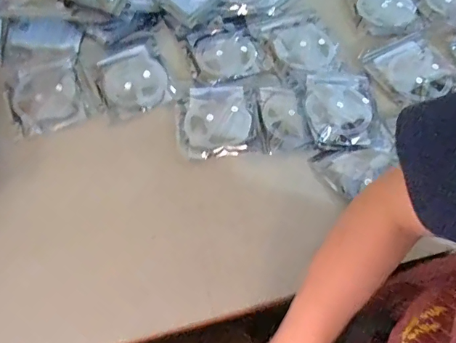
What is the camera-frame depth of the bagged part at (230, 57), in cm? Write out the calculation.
Edge pixels: (197, 78), (269, 61)
True size across the line of sight: about 12.2 cm
Apparent size = sqrt((269 - 197)^2 + (78 - 61)^2) = 74 px
Focal length: about 430 px
Distance = focal length * true size / apparent size = 430 * 12.2 / 74 = 70.9 cm
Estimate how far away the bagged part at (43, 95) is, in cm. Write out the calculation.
Edge pixels: (36, 59), (50, 131)
True size across the line of sight: about 11.7 cm
Apparent size = sqrt((50 - 36)^2 + (131 - 59)^2) = 73 px
Distance = focal length * true size / apparent size = 430 * 11.7 / 73 = 68.9 cm
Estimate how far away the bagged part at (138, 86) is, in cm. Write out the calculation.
Edge pixels: (102, 95), (165, 68)
True size across the line of sight: about 11.0 cm
Apparent size = sqrt((165 - 102)^2 + (95 - 68)^2) = 69 px
Distance = focal length * true size / apparent size = 430 * 11.0 / 69 = 68.6 cm
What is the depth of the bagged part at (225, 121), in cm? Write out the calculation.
Edge pixels: (176, 121), (259, 121)
True size across the line of sight: about 12.5 cm
Apparent size = 259 - 176 = 83 px
Distance = focal length * true size / apparent size = 430 * 12.5 / 83 = 64.8 cm
